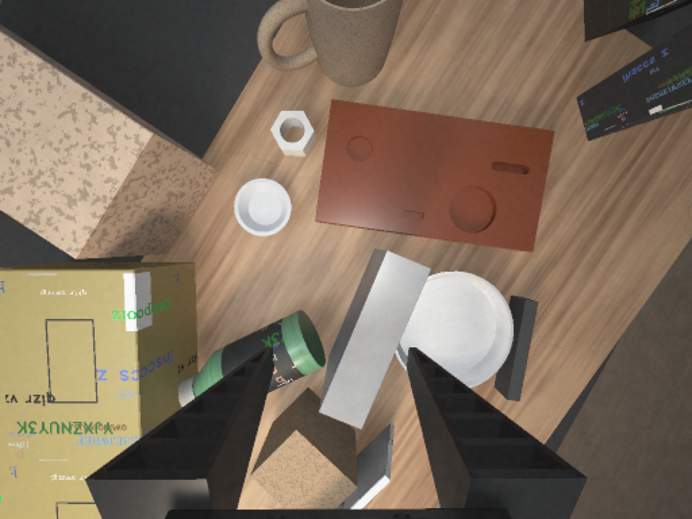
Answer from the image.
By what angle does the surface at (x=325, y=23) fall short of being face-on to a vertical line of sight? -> ~89 deg.
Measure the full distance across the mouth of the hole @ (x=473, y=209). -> ~4.1 cm.
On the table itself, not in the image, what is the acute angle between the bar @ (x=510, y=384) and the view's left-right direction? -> ~82 deg.
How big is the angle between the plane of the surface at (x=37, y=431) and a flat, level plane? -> ~0 deg.
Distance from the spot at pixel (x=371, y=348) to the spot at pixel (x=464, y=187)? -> ~16.0 cm.
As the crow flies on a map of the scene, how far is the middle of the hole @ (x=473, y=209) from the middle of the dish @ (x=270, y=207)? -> ~18.4 cm.
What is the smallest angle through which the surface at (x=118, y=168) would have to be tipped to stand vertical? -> ~90 deg.
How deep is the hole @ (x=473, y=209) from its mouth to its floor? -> ~0.7 cm.
